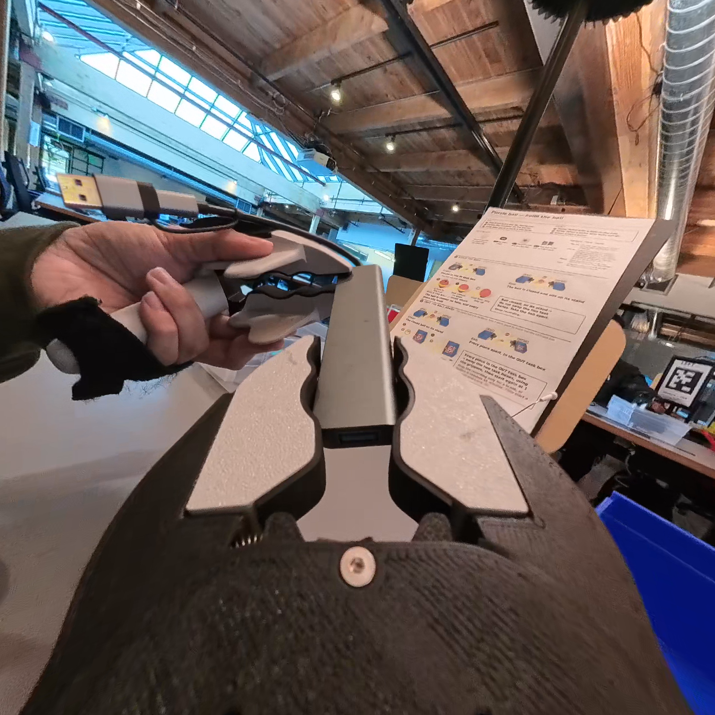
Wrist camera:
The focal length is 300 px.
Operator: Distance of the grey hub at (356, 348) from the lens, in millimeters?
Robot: About 123 mm.
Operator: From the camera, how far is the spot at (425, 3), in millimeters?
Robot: About 2406 mm.
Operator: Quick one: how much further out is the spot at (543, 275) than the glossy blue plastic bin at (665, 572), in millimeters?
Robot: About 222 mm.
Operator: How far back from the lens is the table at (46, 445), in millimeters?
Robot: About 262 mm.
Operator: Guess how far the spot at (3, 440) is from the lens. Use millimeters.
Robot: About 252 mm.
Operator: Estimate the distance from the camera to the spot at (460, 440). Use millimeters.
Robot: About 78 mm.
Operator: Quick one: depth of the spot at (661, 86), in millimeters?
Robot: About 1909 mm.
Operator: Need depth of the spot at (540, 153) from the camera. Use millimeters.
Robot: About 3966 mm.
